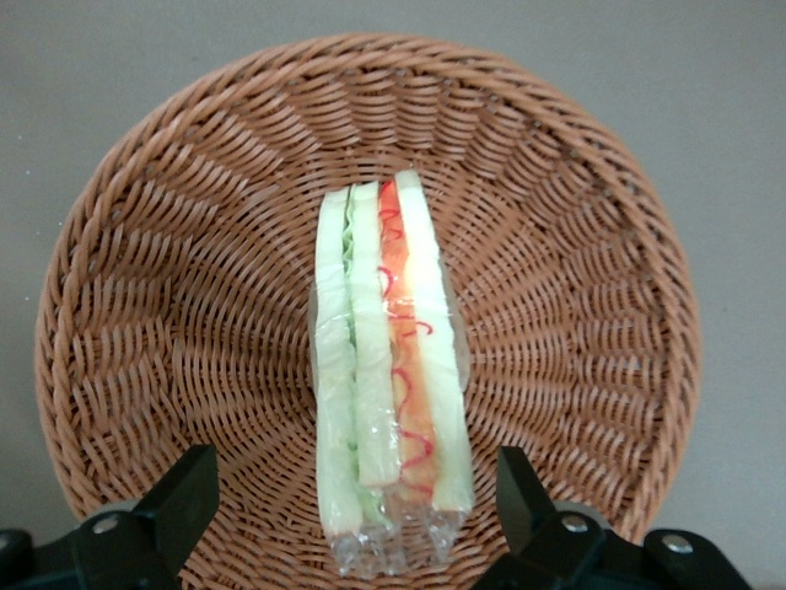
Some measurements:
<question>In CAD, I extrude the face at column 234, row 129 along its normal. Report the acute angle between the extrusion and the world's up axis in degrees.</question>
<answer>60°</answer>
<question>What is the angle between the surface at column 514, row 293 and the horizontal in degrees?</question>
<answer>5°</answer>
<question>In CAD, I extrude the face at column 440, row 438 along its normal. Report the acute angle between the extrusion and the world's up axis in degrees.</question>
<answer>32°</answer>
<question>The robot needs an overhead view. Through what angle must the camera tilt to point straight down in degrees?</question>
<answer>7°</answer>
